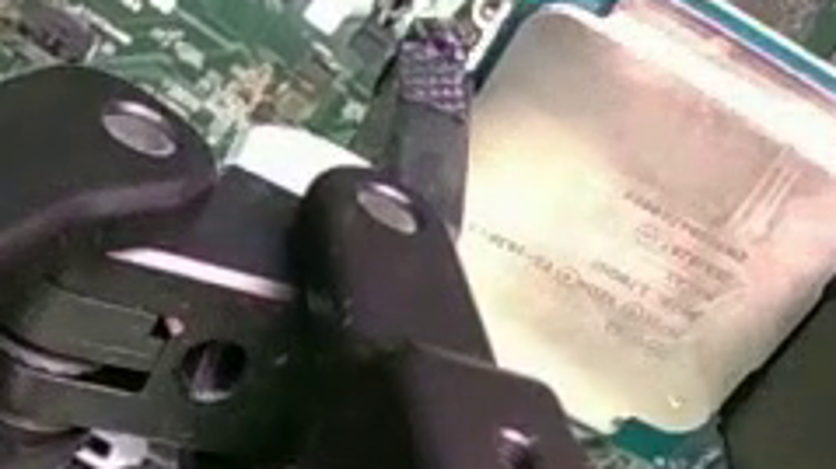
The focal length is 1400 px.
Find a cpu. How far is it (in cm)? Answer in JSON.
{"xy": [687, 183], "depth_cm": 14.1}
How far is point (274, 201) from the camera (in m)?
0.116
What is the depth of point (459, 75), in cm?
13.8
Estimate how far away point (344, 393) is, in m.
0.093
